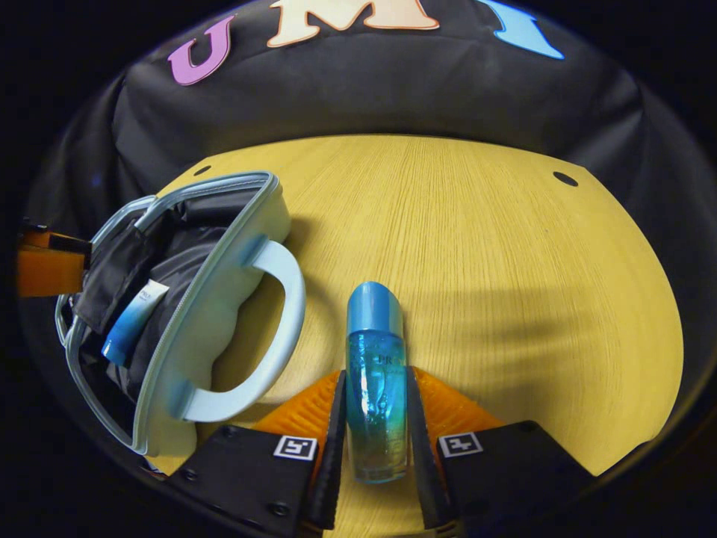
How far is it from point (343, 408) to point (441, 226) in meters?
0.210

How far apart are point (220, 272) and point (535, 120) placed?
658 mm

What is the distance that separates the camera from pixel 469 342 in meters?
0.152

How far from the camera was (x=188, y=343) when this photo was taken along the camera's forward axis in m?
0.122

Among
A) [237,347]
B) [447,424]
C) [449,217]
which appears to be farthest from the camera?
[449,217]

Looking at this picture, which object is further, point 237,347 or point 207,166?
point 207,166

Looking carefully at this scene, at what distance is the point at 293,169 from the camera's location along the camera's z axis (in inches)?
15.08

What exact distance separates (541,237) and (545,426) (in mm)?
218

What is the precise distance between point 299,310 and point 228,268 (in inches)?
2.98

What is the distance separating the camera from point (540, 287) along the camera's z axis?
170 mm

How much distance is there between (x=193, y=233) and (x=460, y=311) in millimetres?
356

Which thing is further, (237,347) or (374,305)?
(237,347)

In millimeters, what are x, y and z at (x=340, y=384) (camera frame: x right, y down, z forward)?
(-11, 74, 121)

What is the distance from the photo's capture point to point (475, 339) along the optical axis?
0.153m

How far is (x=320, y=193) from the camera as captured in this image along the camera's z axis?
30.9cm

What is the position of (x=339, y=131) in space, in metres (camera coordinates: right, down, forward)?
(-0.052, -0.378, 0.493)

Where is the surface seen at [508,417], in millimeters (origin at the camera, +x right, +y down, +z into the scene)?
(100, 114, 108)

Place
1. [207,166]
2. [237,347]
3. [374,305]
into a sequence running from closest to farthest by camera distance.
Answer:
[374,305] → [237,347] → [207,166]

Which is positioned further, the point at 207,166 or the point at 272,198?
the point at 207,166

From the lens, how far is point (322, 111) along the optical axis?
0.445 meters

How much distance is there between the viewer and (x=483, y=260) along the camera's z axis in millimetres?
200

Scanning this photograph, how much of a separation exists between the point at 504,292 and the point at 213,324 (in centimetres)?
23.3

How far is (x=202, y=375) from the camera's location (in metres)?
0.132
